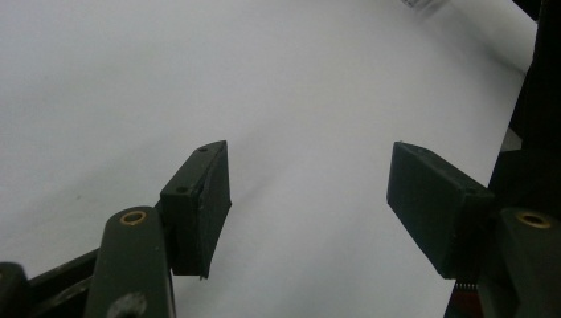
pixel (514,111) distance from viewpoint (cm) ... 32.2
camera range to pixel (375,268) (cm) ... 16.9
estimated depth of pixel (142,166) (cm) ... 14.4
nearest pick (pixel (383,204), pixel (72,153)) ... pixel (72,153)
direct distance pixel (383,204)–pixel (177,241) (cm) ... 15.2
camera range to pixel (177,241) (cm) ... 7.0
